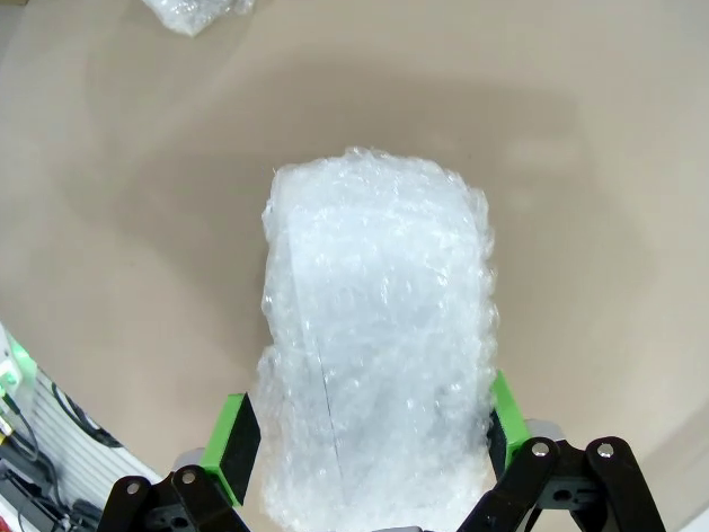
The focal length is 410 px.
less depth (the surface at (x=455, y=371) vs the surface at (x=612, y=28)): The surface at (x=455, y=371).
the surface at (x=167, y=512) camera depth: 0.09 m.
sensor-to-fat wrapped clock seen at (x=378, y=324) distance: 0.10 m.
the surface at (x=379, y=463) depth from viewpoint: 0.11 m.
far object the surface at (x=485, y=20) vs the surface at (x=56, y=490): The surface at (x=56, y=490).
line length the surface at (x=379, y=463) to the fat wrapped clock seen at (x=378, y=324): 0.05 m.
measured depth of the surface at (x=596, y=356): 0.18 m.
